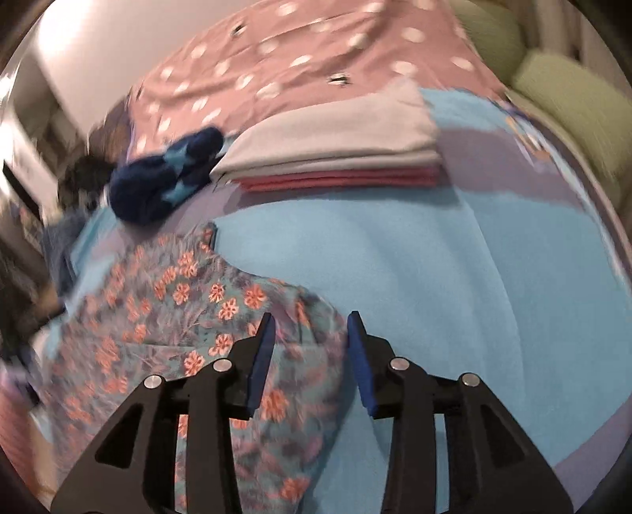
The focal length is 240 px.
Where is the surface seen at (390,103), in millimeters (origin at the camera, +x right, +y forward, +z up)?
(81, 207, 160)

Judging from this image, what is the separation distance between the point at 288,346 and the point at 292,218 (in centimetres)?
11.3

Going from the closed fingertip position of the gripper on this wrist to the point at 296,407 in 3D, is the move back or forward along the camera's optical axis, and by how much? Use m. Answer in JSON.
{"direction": "back", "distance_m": 0.024}

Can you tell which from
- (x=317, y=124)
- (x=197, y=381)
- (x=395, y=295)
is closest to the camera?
(x=197, y=381)

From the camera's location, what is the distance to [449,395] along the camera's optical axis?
0.06 m

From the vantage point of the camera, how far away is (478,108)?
30.6 centimetres

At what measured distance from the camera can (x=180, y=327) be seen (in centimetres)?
16.9

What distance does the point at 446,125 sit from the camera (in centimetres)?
28.6

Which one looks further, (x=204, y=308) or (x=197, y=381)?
(x=204, y=308)

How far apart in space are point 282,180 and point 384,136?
10.4cm

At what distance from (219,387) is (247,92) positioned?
0.80 metres

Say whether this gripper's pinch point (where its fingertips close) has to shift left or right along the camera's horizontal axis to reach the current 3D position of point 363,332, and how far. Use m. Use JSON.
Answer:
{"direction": "right", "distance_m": 0.020}

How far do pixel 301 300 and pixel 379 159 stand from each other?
12.7 centimetres

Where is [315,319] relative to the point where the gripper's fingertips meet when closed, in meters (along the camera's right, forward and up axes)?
(0.000, 0.008, 0.000)

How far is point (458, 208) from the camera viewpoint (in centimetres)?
17.7

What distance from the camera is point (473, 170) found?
0.687ft

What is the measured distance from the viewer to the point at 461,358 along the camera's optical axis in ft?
0.37

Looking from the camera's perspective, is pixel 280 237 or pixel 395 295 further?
pixel 280 237

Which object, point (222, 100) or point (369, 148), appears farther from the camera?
point (222, 100)

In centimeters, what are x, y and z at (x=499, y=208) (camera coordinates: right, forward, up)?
(17.2, 17.3, 4.5)

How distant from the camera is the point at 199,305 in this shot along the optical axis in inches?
6.84

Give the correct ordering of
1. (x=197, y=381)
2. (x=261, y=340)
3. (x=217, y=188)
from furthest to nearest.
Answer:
(x=217, y=188), (x=261, y=340), (x=197, y=381)

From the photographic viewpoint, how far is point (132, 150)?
842 millimetres

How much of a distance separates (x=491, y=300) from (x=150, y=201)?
0.39 m

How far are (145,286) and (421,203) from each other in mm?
279

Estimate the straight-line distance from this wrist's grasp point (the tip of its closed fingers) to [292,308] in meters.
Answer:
0.02

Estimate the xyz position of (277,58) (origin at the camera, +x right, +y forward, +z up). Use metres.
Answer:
(-0.125, 0.628, 0.685)
